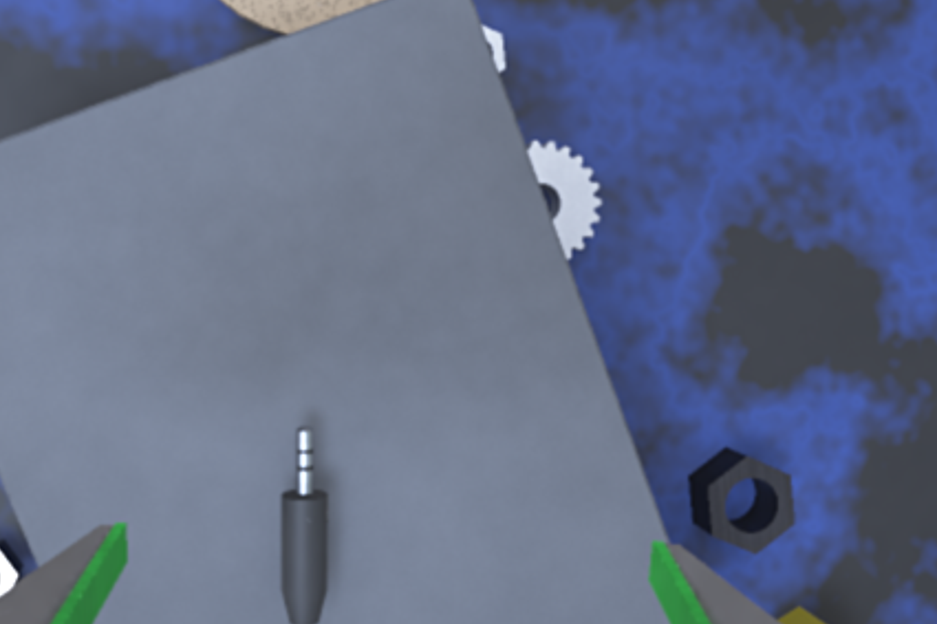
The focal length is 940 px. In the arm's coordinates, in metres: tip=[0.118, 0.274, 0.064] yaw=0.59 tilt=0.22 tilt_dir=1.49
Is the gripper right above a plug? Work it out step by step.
Plug: pixel (303, 539)
Where the gripper would land: (356, 474)
Offset right in the image ≈ -0.012 m
Offset up in the image ≈ -0.010 m
Image right, in the arm's axes = (cos(yaw), sin(yaw)) = (cos(0.59), sin(0.59)) = (0.831, 0.556)
Image up, in the arm's axes = (-sin(yaw), cos(yaw)) = (-0.556, 0.831)
Move = offset right · image right + offset up · image up = -0.012 · (0.831, 0.556) + (-0.010) · (-0.556, 0.831) = (-0.004, -0.015) m
Target = tip + move = (0.118, 0.274) + (-0.004, -0.015) = (0.114, 0.259) m
Length of the move = √((-0.004)² + (-0.015)²) = 0.016 m
Lined up (within 0.02 m)? 0.016 < 0.02, so yes
